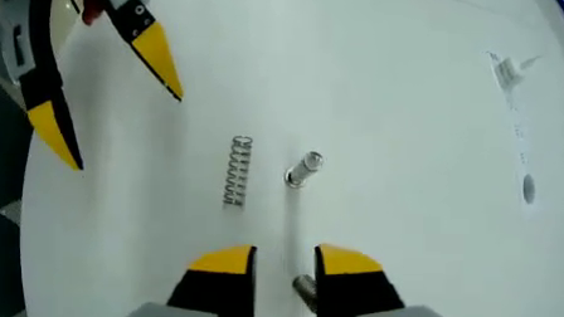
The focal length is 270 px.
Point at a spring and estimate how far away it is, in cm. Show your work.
Pixel: (241, 144)
Edge pixels: (233, 204), (243, 135)
Size in the image = sqrt((243 - 233)^2 + (204 - 135)^2) = 70 px
Actual size: about 5.4 cm
Distance = focal length * actual size / size in the image = 270 * 5.4 / 70 = 20.8 cm
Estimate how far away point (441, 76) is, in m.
0.277
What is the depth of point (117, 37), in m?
0.226
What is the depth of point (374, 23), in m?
0.287
